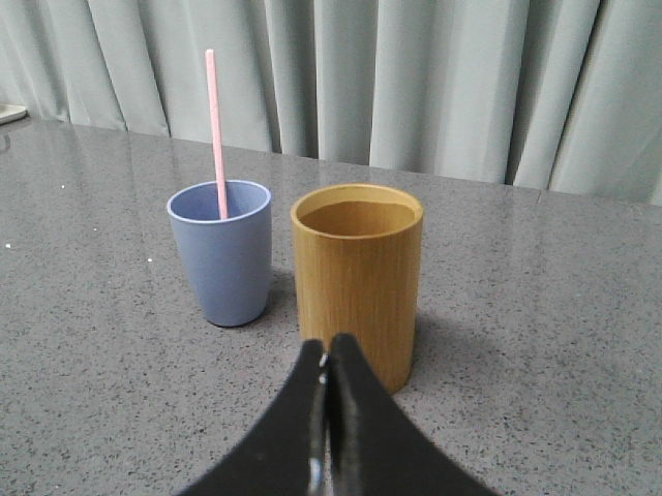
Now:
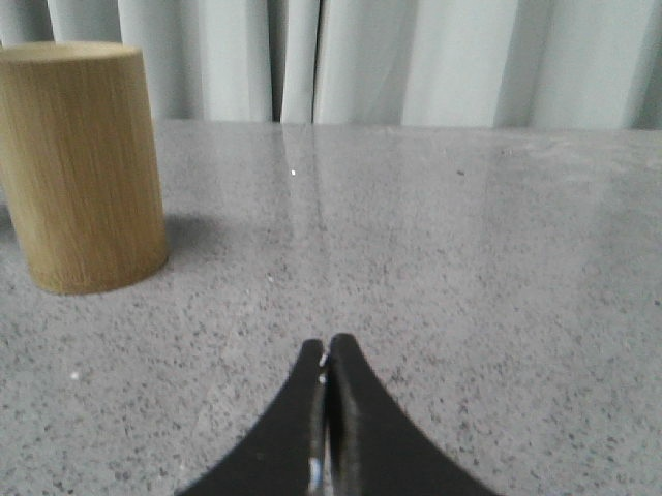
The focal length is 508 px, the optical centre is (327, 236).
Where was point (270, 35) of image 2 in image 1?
[517, 101]
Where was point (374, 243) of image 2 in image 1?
[619, 398]
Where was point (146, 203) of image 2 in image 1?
[406, 339]
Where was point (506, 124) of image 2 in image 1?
out of view
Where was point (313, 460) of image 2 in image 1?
on the gripper
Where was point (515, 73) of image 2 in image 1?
out of view
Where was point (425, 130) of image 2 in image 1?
out of view
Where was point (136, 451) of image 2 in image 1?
out of view
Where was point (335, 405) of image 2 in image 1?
on the gripper
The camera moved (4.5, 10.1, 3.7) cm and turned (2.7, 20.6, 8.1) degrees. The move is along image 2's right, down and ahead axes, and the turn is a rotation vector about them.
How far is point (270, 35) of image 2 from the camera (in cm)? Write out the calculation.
Match in image 1: (517, 101)
Lens distortion: small
With the camera's turn undone = (517, 101) rotated by (-2.7, -20.6, -8.1) degrees = (308, 122)
Disparity in y = 122 − 35 = 87 px
Pixels from centre = 122 − 236 = -114 px
Depth = (focal length × move down − pixels from centre × move ahead) ÷ disparity = (508 × 10.1 − (-114) × 3.7) ÷ 87 = (5130.8 − (-421.8)) ÷ 87 = 5552.6 ÷ 87 = 63.8 cm
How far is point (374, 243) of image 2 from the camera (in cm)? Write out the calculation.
Match in image 1: (619, 398)
Lens distortion: small
With the camera's turn undone = (619, 398) rotated by (-2.7, -20.6, -8.1) degrees = (431, 376)
Disparity in y = 376 − 243 = 133 px
Pixels from centre = 376 − 236 = 140 px
Depth = (focal length × move down − pixels from centre × move ahead) ÷ disparity = (508 × 10.1 − 140 × 3.7) ÷ 133 = (5130.8 − 518) ÷ 133 = 4612.8 ÷ 133 = 34.7 cm
